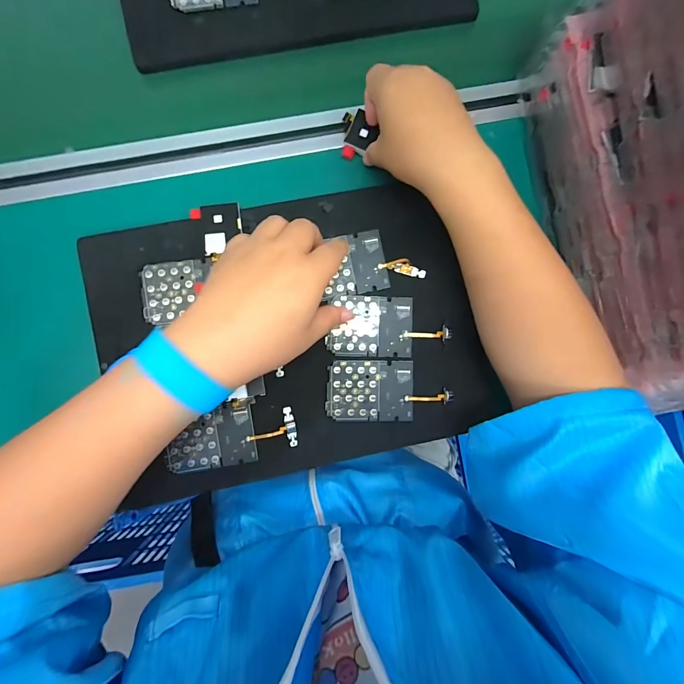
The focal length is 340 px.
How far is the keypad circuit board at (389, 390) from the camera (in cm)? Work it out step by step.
Edge pixels: (326, 392), (451, 393)
Real span ≈ 11.7 cm
Span in the image = √((451 − 326)² + (393 − 392)²) = 125 px
Depth = focal length × real span ÷ span in the image = 340 × 11.7 ÷ 125 = 31.8 cm
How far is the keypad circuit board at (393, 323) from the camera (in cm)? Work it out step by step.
Edge pixels: (328, 334), (450, 338)
Real span ≈ 11.5 cm
Span in the image = √((450 − 328)² + (338 − 334)²) = 122 px
Depth = focal length × real span ÷ span in the image = 340 × 11.5 ÷ 122 = 32.0 cm
